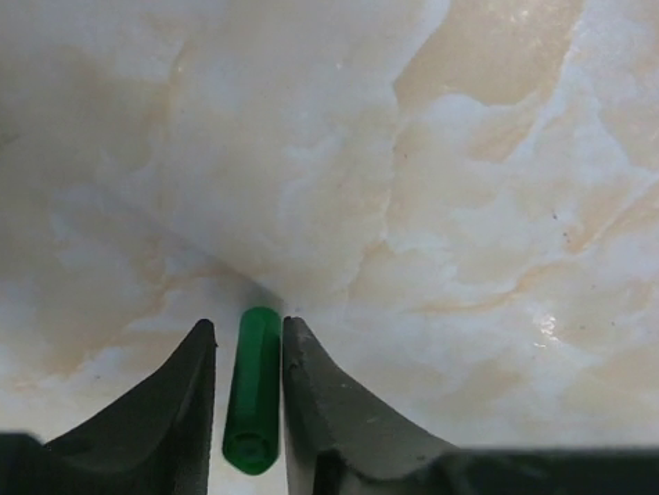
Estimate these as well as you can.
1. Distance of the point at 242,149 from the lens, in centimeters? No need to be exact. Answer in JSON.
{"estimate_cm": 13}
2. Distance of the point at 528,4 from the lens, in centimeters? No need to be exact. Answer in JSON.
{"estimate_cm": 11}
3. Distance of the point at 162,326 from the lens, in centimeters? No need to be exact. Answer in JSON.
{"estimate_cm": 16}
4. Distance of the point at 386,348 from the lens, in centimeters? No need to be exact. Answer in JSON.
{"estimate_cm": 16}
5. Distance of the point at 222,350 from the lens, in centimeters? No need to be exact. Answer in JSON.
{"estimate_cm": 16}
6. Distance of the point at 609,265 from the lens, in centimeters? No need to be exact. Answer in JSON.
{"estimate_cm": 15}
